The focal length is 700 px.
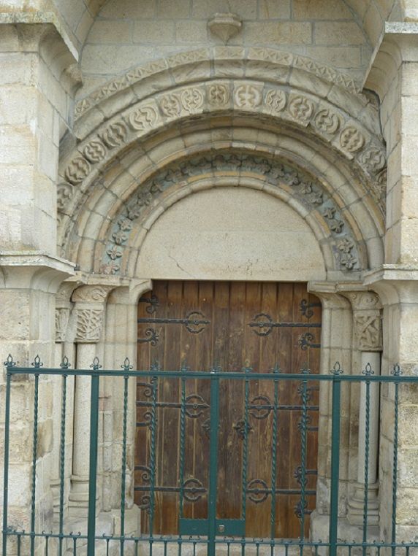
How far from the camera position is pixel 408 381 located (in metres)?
3.99

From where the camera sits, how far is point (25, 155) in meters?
4.24

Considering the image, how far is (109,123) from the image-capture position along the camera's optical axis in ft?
16.4

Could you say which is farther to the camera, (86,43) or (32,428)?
(86,43)

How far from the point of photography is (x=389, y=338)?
448 centimetres

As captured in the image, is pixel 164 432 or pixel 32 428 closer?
pixel 32 428

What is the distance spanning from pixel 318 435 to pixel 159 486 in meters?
1.30

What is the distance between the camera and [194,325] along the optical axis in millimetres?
5508

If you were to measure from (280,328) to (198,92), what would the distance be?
1899mm

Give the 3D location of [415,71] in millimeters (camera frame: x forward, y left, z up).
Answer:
(4234, -1245, 1245)

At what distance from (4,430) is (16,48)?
90.4 inches

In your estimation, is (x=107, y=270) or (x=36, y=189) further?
(x=107, y=270)

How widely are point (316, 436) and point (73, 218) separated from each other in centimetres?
248

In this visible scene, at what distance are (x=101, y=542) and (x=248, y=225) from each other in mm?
2551

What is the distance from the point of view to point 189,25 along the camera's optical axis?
5.09m

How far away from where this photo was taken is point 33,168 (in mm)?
4230

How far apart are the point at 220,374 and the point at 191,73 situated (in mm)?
2258

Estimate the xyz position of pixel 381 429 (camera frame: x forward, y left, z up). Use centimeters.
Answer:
(467, -115, -101)

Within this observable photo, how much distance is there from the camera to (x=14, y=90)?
4.27m

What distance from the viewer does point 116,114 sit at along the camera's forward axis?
5016 millimetres

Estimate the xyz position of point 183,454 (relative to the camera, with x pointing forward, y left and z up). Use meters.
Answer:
(3.93, 0.15, -0.99)
